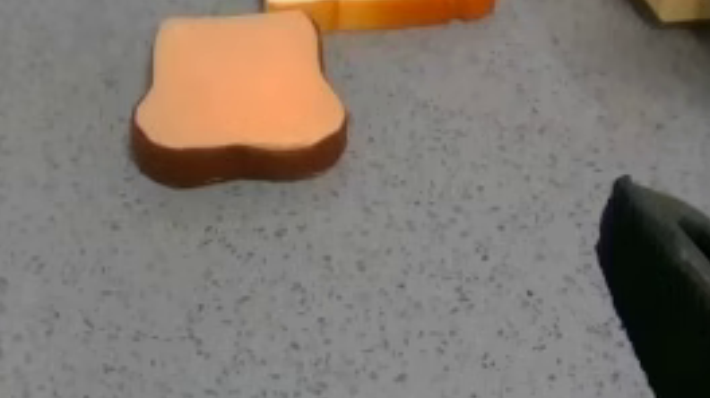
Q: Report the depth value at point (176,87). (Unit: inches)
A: It's about 15.9 inches away.
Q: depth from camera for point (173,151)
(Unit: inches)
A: That's 14.7 inches.
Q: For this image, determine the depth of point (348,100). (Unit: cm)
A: Roughly 43.8 centimeters from the viewpoint.
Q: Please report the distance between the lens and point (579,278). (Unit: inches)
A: Close to 14.1 inches.
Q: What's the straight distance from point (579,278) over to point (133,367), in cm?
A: About 17.8 centimeters apart.
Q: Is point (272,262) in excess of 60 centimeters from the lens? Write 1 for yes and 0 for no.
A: 0
